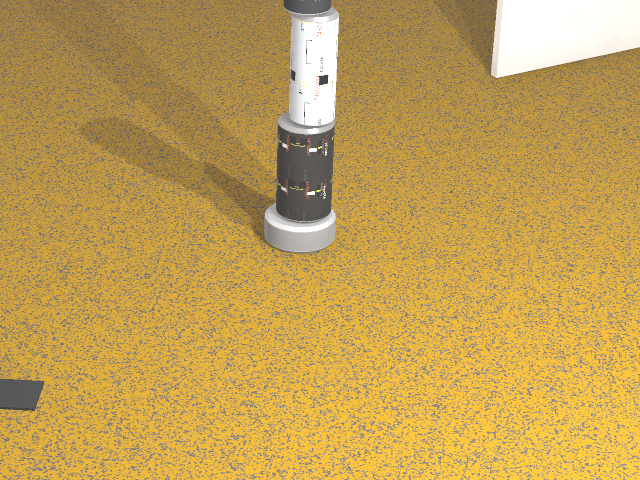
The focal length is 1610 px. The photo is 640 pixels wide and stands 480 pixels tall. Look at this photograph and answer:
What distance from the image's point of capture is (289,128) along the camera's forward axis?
6.044 ft

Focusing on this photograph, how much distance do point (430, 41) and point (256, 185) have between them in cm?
59.0

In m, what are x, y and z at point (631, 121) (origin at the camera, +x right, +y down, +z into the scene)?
(0.442, -0.168, 2.281)

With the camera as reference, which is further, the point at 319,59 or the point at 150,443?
the point at 319,59

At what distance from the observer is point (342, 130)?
87.38 inches

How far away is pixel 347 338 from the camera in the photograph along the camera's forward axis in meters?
1.737

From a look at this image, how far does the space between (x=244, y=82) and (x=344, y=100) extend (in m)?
0.156

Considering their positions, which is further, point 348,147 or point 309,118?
point 348,147

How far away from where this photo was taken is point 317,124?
183.5cm

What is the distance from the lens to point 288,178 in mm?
1869

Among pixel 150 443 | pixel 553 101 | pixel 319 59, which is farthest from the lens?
pixel 553 101

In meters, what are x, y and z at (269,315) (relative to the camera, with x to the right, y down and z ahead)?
(-0.056, 0.083, 1.774)

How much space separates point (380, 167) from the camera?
211.9 cm

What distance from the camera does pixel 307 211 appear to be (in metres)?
1.883

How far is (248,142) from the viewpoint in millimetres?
2174

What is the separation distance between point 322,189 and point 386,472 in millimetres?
454

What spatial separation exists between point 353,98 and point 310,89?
20.11 inches
